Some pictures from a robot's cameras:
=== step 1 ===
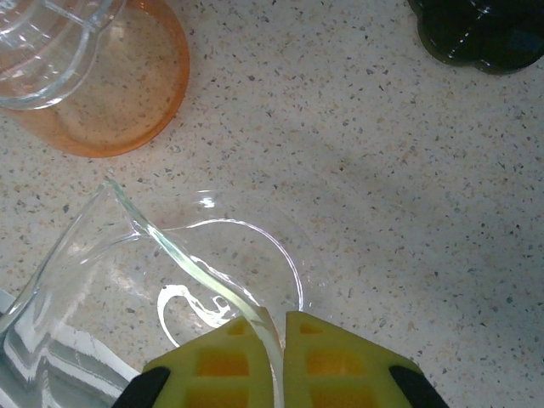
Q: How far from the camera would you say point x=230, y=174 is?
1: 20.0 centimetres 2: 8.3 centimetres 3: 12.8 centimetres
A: 1
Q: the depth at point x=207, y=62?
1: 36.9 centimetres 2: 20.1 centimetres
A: 2
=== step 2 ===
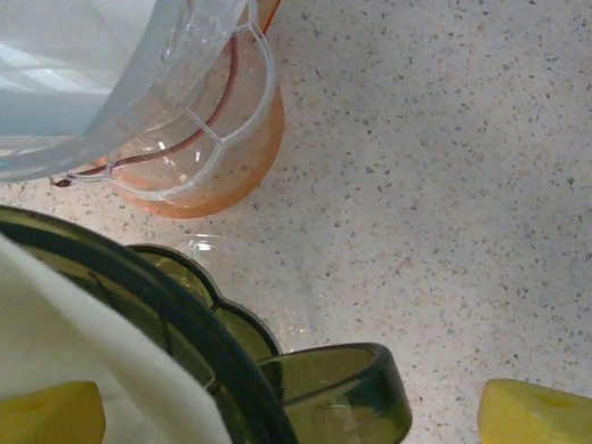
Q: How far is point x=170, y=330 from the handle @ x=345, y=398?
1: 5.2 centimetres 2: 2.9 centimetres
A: 2
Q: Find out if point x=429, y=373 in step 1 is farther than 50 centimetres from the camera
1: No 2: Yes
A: 1
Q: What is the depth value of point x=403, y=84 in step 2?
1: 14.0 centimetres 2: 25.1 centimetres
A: 2
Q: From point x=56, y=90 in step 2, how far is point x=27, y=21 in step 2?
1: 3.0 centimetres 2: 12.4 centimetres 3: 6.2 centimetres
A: 1
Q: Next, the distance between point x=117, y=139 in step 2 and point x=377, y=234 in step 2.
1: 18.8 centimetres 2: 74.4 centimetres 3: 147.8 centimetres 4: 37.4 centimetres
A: 1
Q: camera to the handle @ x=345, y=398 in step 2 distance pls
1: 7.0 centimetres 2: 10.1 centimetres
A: 1
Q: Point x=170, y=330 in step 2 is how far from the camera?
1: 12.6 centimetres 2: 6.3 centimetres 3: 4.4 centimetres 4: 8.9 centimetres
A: 2
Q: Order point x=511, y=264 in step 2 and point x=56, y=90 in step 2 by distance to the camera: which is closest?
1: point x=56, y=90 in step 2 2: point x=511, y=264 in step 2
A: 1
